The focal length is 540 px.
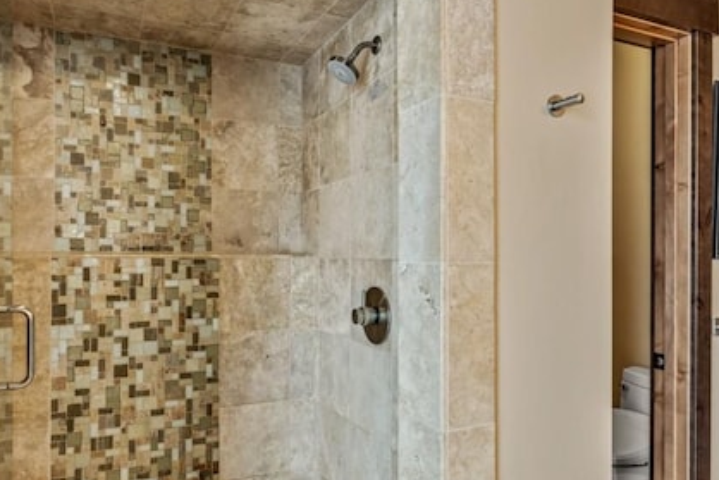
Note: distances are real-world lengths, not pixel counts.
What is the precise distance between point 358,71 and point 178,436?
68.3 inches

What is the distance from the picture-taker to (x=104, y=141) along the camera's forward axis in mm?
2279

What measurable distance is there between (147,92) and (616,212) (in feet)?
8.41

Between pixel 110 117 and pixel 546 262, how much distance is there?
74.2 inches

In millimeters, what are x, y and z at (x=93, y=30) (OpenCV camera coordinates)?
(-1115, -876, 2237)

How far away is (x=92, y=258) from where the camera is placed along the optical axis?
7.20ft

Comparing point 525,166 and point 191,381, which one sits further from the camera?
point 191,381

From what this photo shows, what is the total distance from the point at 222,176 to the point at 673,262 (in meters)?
1.87

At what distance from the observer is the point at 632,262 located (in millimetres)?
3090

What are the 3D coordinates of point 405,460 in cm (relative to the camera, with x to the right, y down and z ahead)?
(11, 52, 129)

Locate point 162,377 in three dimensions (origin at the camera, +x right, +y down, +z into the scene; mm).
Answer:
(-868, 606, 2312)

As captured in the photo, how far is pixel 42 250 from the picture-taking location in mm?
2137

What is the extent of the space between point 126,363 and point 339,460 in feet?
3.31

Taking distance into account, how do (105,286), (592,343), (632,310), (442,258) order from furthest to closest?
1. (632,310)
2. (105,286)
3. (592,343)
4. (442,258)

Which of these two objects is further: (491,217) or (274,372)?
(274,372)

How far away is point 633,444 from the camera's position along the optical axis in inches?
99.1

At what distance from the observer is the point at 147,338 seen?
229 centimetres

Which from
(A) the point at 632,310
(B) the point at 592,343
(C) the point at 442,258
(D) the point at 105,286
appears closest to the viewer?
(C) the point at 442,258

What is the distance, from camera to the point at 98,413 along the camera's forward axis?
218 centimetres

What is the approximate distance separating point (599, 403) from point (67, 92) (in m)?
2.25

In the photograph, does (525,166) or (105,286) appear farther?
(105,286)

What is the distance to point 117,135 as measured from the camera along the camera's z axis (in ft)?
7.57

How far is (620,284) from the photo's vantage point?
3.12m
